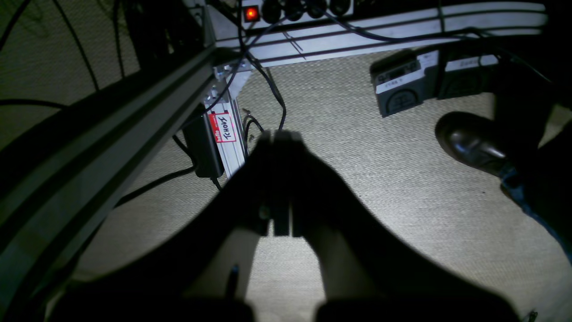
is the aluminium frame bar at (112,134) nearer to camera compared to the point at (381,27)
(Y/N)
Y
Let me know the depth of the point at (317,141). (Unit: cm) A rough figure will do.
Approximately 70 centimeters
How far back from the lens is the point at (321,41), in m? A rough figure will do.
Approximately 0.50 meters
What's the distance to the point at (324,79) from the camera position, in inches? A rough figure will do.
Approximately 24 inches
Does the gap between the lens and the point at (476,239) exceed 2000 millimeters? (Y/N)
N
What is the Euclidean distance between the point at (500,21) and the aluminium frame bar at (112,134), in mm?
Approximately 668 millimeters
